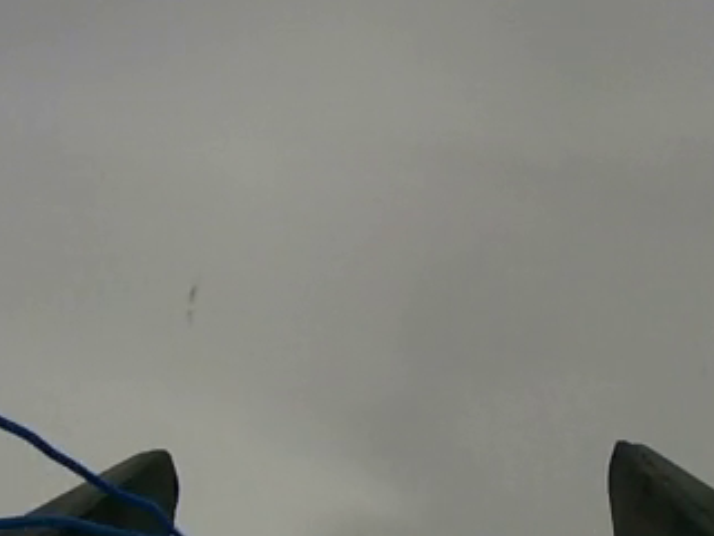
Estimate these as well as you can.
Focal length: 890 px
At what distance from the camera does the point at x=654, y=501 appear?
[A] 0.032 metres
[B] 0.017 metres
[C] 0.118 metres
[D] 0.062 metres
C
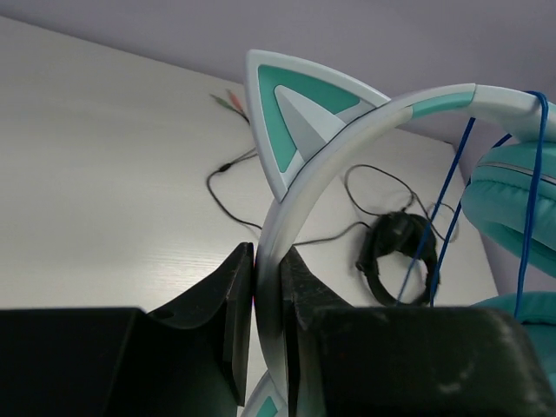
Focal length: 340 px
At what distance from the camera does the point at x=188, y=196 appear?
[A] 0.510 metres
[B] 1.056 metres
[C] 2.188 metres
A
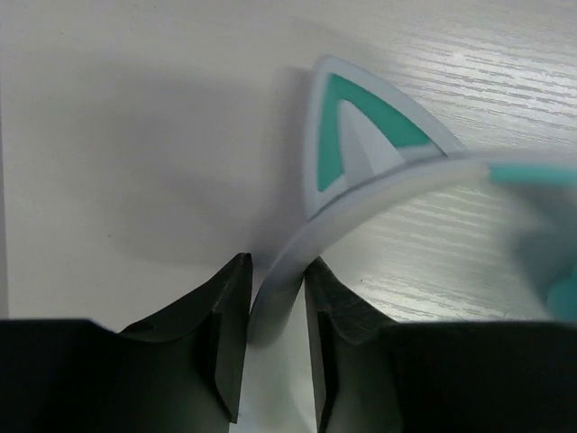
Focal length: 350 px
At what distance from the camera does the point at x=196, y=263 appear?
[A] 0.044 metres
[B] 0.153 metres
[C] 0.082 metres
B
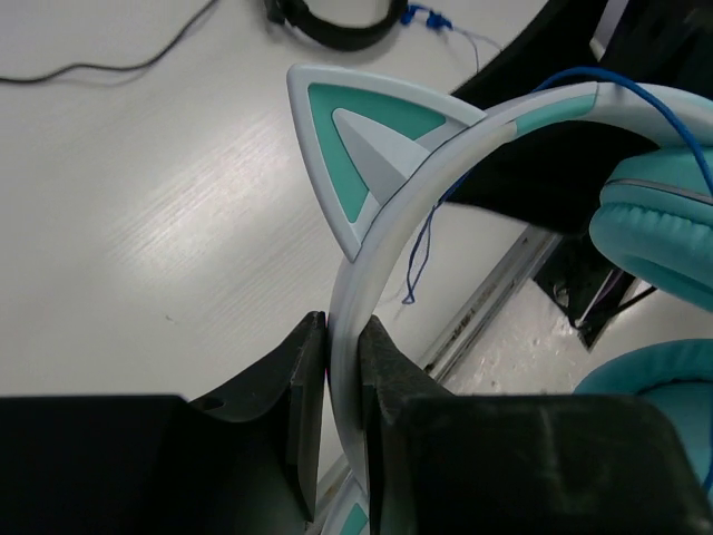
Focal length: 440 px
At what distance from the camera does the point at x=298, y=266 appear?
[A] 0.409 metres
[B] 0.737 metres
A
